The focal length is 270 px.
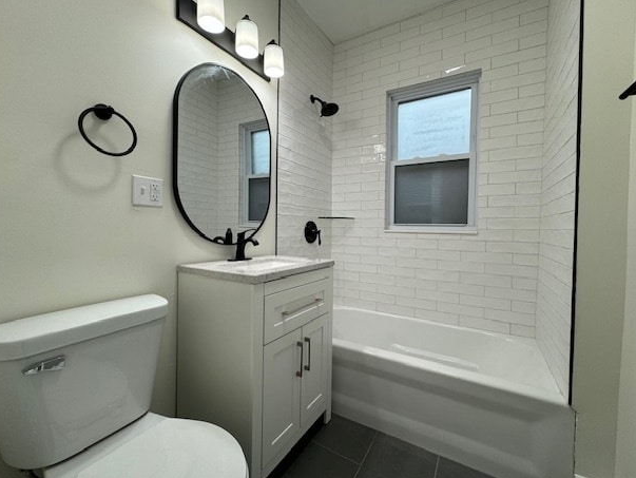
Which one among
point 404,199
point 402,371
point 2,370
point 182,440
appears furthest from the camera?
point 404,199

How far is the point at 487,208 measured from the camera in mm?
1895

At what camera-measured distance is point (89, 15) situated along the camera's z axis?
0.98m

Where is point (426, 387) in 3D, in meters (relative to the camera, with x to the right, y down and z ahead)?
(0.56, 0.76, 1.40)

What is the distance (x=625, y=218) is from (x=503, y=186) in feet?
2.99

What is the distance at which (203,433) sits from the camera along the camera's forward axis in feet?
2.94

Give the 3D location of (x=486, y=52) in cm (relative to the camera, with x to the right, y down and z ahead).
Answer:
(118, -130, 185)

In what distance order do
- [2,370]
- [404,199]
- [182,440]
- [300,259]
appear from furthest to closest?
[404,199] > [300,259] > [182,440] > [2,370]

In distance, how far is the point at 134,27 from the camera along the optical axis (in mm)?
1103

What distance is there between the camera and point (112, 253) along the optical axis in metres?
1.07

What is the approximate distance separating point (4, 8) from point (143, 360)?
3.76 ft

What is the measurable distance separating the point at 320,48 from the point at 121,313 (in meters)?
2.43

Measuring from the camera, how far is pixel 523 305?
1800mm

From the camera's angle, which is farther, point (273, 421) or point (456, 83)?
point (456, 83)

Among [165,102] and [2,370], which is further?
[165,102]

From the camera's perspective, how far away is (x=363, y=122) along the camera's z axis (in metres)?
2.36

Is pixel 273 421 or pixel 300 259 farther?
pixel 300 259

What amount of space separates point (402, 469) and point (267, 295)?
109 cm

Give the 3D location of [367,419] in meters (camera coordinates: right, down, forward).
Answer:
(0.29, 1.04, 1.59)

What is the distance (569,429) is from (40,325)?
1921 mm

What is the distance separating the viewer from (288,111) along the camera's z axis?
1.98 metres

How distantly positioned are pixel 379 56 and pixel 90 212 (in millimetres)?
2329

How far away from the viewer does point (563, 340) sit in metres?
1.20
